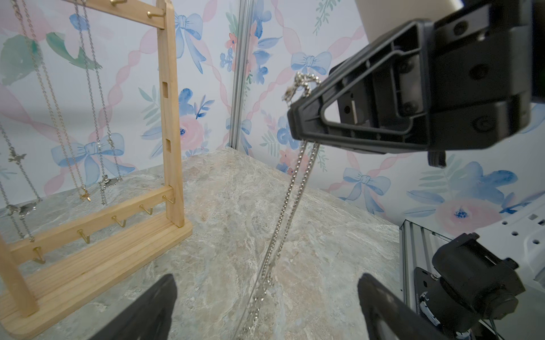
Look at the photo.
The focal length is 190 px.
Horizontally, the jewelry display stand at (x=97, y=258) is offset from the gripper to the left.
Projected onto the approach axis, the distance from the fingertips to the jewelry display stand at (x=97, y=258) comes to 15.4 centimeters.
